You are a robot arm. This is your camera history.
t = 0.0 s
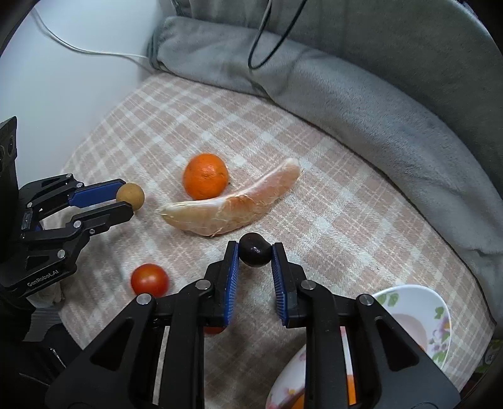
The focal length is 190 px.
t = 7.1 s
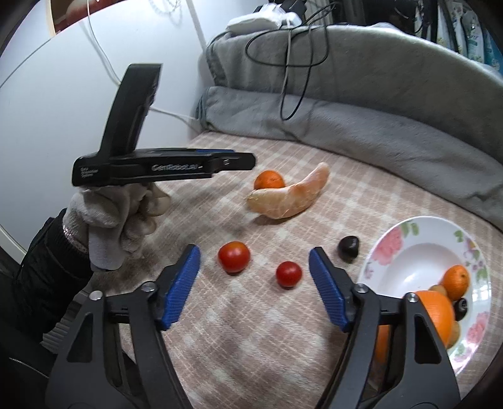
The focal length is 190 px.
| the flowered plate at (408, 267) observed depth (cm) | 13.7 |
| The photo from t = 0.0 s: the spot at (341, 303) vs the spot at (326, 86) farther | spot at (326, 86) |
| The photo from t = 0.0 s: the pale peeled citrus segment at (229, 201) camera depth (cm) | 13.2 |
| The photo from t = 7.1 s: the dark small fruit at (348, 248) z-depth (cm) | 16.5 |
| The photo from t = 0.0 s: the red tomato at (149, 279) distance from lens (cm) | 12.1 |
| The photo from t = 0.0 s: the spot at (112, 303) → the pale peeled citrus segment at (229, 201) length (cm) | 16.1 |
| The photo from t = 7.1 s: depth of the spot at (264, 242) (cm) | 21.1 |
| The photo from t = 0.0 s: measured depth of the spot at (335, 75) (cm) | 14.2 |
